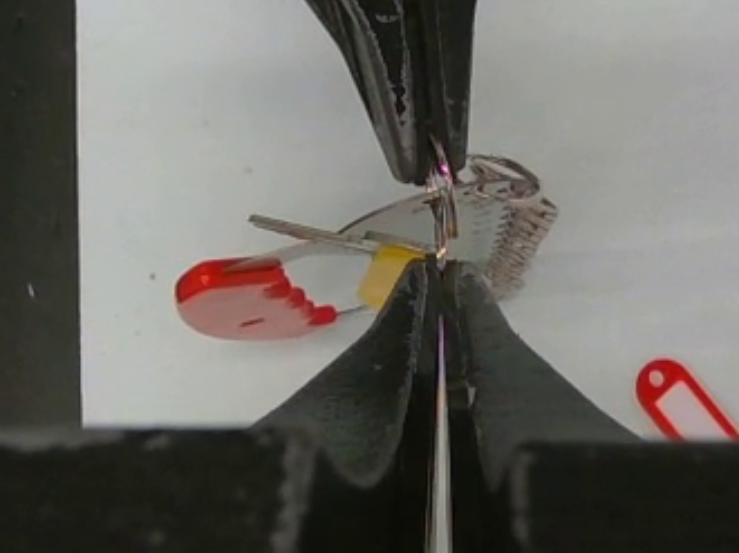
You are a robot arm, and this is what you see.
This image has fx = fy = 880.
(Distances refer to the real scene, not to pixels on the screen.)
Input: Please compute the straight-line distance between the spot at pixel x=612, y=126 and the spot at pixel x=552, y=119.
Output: 1.0 inches
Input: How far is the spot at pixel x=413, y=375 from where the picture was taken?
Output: 3.8 inches
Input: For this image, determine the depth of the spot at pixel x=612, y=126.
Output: 13.2 inches
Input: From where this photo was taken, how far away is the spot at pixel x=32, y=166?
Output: 12.4 inches
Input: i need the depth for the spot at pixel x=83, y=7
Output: 12.7 inches
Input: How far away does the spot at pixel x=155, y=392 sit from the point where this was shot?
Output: 11.8 inches
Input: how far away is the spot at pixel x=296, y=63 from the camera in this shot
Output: 12.8 inches
